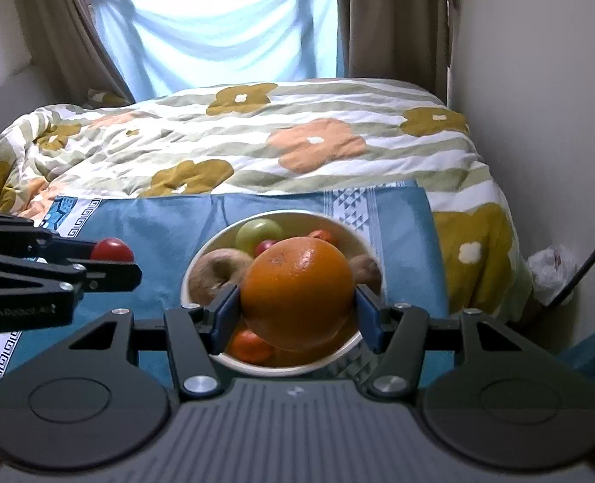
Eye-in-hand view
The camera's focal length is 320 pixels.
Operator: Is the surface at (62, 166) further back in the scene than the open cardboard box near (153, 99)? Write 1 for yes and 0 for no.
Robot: I don't see the open cardboard box anywhere in the frame.
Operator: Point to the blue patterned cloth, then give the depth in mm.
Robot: (151, 226), 440 mm
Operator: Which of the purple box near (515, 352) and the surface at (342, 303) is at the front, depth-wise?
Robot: The camera can't see the purple box from here.
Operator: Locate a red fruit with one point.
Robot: (113, 250)
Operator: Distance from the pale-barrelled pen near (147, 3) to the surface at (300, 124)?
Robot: I can't see the pale-barrelled pen here.
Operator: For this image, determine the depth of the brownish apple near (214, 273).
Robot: The brownish apple near (214, 273) sits about 287 mm away.
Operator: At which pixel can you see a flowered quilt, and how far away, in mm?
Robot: (247, 144), 933 mm
